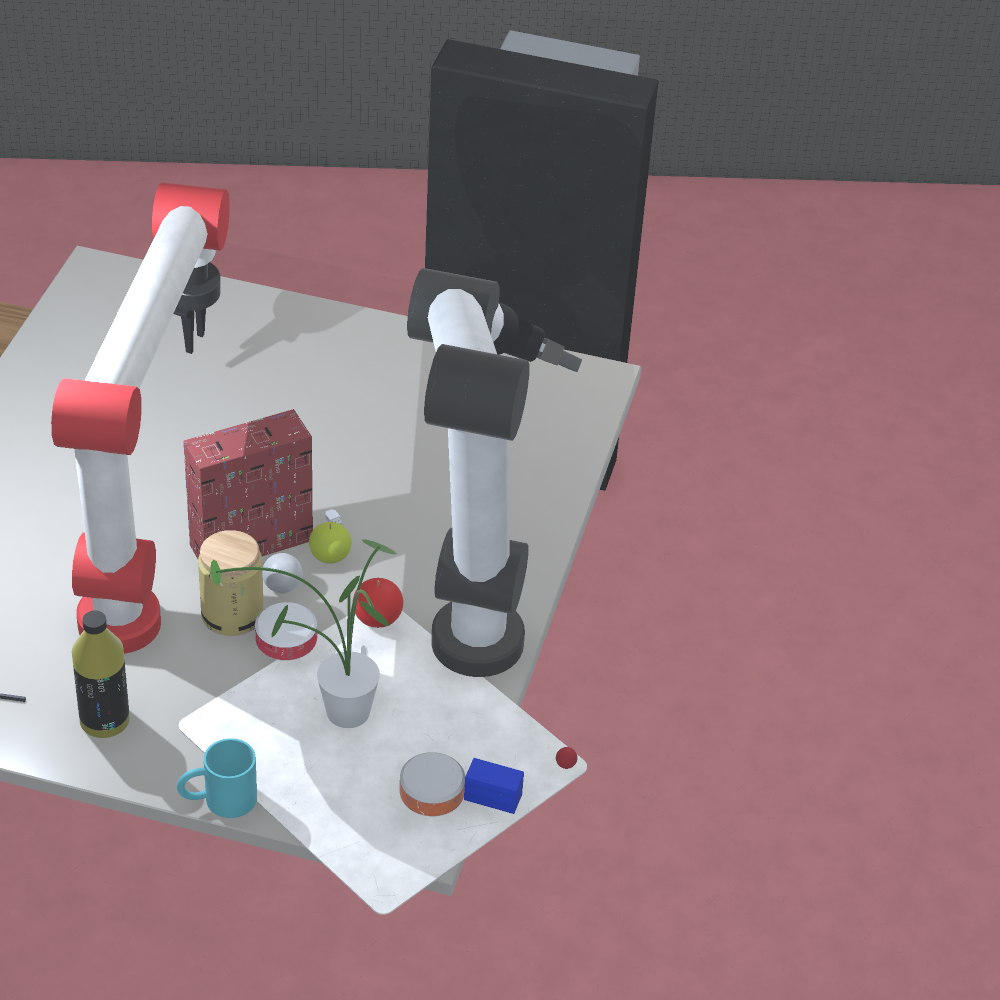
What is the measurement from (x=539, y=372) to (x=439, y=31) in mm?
1714

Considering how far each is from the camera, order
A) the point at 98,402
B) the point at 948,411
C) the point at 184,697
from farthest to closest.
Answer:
the point at 948,411 > the point at 184,697 > the point at 98,402

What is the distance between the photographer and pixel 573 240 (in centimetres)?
424.7

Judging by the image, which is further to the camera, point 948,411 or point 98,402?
point 948,411

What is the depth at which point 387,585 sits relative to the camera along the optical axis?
3.222m

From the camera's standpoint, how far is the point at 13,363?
3.625 metres

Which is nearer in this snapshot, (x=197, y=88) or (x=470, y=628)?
(x=470, y=628)

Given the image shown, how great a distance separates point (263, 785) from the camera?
3.036 m

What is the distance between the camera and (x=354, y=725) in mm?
3111

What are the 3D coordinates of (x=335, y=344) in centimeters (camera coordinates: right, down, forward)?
(-26.1, -24.7, 369.6)

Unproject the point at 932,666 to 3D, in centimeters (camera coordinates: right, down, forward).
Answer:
(80.5, 31.0, 434.0)

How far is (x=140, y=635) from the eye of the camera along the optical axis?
10.436 feet

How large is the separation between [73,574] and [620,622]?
1.503 metres

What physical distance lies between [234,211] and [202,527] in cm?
212.5

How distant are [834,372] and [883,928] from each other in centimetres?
144.0

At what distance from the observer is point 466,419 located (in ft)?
9.074

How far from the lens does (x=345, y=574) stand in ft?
10.912
